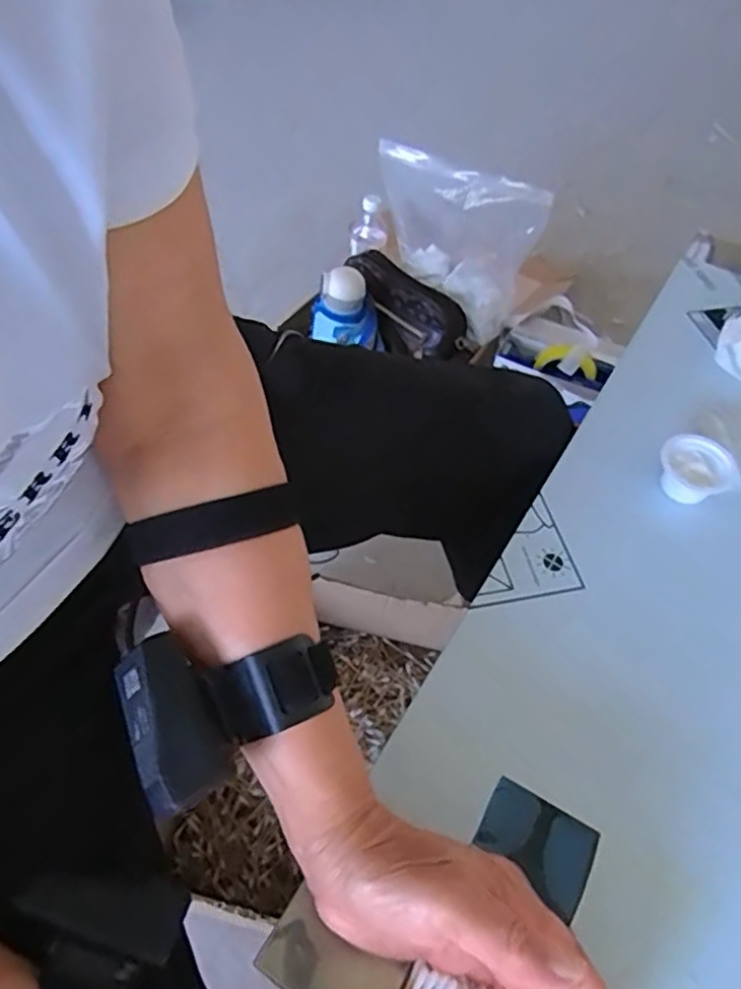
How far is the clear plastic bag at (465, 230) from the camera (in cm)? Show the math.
Opposite edges: (378, 150), (552, 205)
Real span: about 30.8 cm
Span in the image = sqrt((552 - 378)^2 + (205 - 150)^2) = 182 px
Focal length: about 660 px
Distance from the camera = focal length * real span / span in the image = 660 * 30.8 / 182 = 111.7 cm
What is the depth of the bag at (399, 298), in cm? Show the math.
Opposite edges: (345, 261), (464, 339)
Real span: about 24.9 cm
Span in the image = sqrt((464 - 345)^2 + (339 - 261)^2) = 142 px
Distance from the camera = focal length * real span / span in the image = 660 * 24.9 / 142 = 115.7 cm
